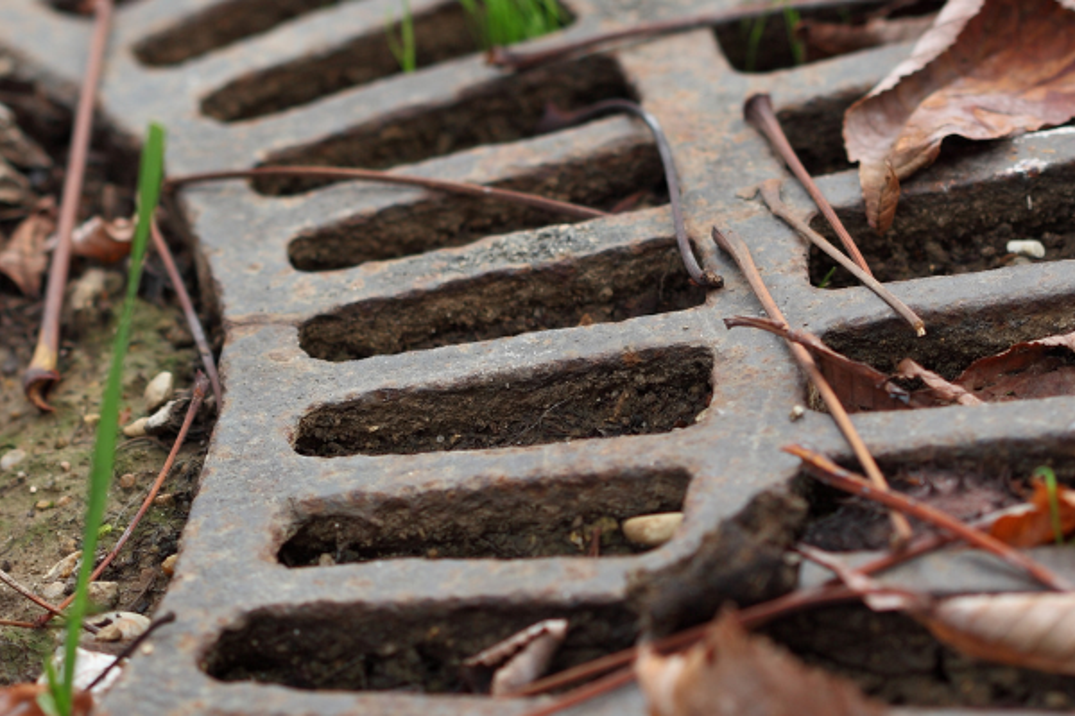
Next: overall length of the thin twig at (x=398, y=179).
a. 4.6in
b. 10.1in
a. 4.6in
